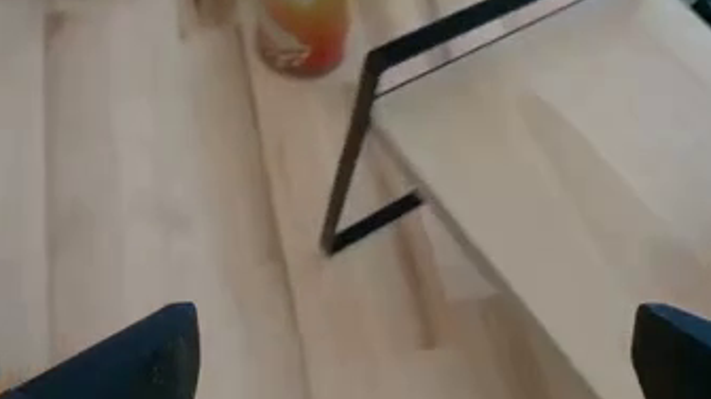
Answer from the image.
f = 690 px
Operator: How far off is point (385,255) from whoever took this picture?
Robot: 0.438 meters.
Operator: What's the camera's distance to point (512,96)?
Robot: 0.322 meters.
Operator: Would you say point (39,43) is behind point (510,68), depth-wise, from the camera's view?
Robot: Yes.
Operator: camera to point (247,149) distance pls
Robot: 0.463 meters.
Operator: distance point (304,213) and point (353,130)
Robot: 0.135 meters.
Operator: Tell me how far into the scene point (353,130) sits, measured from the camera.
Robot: 0.320 meters.
